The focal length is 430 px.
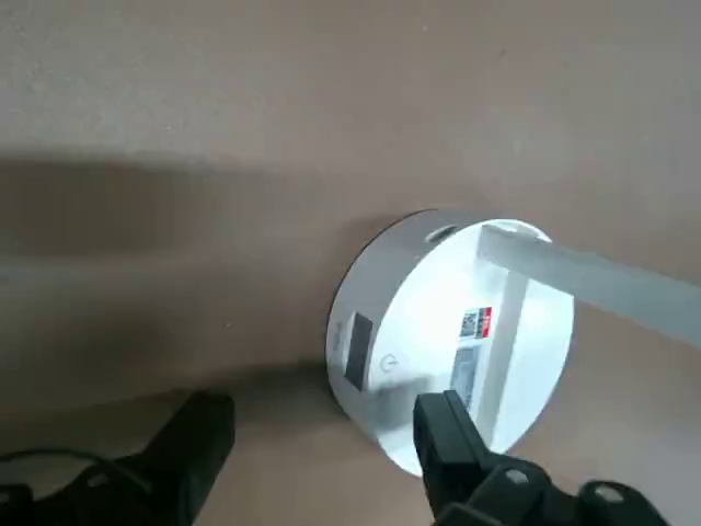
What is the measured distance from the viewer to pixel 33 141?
4.78 inches

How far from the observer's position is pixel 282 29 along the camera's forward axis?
0.485 ft

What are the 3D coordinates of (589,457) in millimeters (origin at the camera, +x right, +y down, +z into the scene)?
(178, 143, 316)

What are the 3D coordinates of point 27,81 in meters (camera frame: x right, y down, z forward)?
(-0.092, -0.052, 0.118)

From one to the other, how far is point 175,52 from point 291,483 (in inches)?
7.01

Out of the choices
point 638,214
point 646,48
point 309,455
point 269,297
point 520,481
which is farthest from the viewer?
point 638,214

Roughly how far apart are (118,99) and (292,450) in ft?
0.50

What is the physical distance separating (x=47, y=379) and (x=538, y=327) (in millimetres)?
192

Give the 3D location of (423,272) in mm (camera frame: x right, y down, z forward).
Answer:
(25, 2, 155)

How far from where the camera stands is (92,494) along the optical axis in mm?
85

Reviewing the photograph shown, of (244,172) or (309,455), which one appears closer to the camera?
(244,172)

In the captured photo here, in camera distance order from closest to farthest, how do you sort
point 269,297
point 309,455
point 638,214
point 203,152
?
point 203,152 → point 269,297 → point 309,455 → point 638,214

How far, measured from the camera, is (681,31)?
0.851 ft

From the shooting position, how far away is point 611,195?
261mm

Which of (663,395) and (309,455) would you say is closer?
(309,455)

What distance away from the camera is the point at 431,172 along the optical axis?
191 mm

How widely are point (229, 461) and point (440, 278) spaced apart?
113 mm

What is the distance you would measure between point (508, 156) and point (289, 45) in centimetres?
12.1

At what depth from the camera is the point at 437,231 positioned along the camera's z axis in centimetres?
16.6

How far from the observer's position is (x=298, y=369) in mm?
180

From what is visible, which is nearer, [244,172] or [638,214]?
[244,172]

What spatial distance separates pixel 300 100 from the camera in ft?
0.51

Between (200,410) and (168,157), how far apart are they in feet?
0.27
